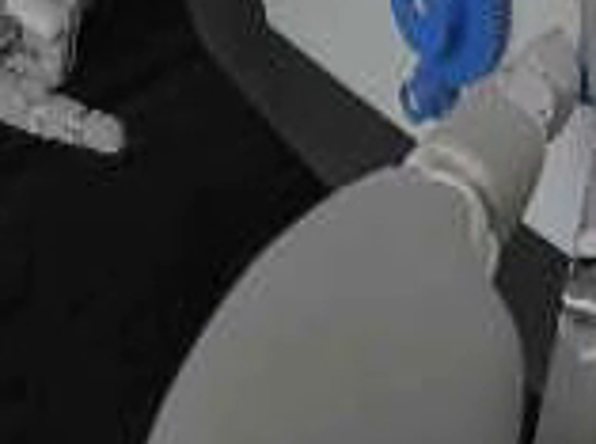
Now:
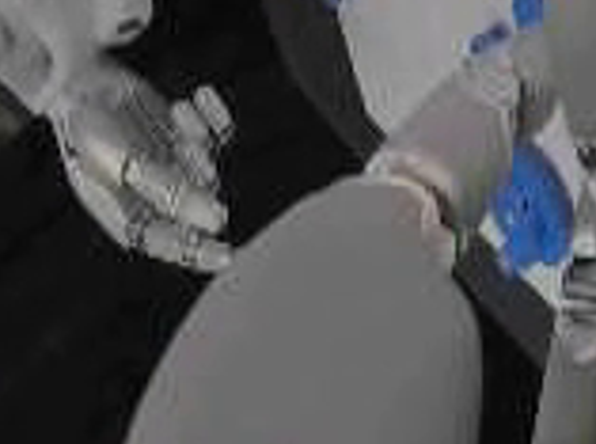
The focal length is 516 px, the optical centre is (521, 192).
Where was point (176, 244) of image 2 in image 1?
[20, 100]
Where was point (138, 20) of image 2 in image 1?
out of view
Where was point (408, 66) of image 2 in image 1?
out of view
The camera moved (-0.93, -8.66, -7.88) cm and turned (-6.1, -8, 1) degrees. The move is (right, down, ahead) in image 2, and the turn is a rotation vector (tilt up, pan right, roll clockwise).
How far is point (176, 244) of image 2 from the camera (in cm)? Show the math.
Same point in image 1: (20, 100)
Lens distortion: too large to triangulate
Depth by eye ≈ 30.6 cm
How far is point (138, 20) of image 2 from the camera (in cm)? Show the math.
Same point in image 1: out of view, so can't triangulate
Depth by eye ≈ 26.7 cm
